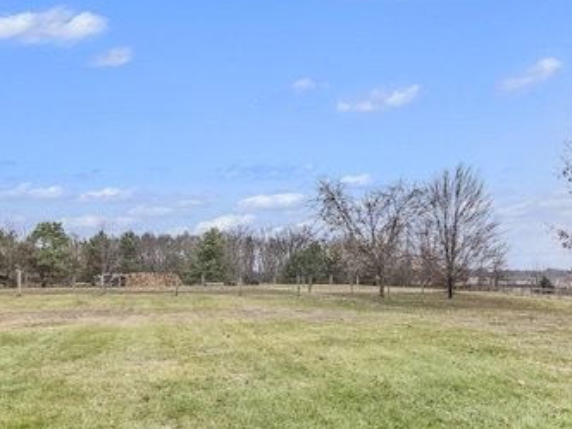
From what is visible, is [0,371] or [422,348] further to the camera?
[422,348]

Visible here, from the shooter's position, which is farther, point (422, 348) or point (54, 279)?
point (54, 279)

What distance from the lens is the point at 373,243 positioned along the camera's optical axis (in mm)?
26161

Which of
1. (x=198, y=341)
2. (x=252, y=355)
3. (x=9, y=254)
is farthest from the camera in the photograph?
(x=9, y=254)

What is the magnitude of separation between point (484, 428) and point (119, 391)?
13.0 feet

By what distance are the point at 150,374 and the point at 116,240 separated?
42367mm

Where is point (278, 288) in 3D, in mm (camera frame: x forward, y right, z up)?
(33635, -557, -5124)

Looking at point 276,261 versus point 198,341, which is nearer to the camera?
point 198,341

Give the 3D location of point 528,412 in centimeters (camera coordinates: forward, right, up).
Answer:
(476, 234, -193)

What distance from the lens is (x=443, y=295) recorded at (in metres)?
30.5

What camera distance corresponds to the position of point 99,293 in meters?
24.0

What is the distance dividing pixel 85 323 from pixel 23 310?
4.21 metres

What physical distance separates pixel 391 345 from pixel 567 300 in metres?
27.8

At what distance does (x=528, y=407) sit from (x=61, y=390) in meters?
5.14

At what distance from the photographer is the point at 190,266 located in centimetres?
4733

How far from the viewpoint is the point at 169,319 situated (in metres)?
13.1

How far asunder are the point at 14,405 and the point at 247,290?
25.3 m

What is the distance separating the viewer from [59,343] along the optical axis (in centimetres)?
878

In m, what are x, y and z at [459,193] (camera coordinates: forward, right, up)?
(28.67, 9.70, 1.04)

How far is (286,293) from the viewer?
2666cm

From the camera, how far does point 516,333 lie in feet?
35.1

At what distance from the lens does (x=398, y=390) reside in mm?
5677

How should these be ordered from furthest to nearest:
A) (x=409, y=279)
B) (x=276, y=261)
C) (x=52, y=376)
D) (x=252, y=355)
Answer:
(x=276, y=261) → (x=409, y=279) → (x=252, y=355) → (x=52, y=376)
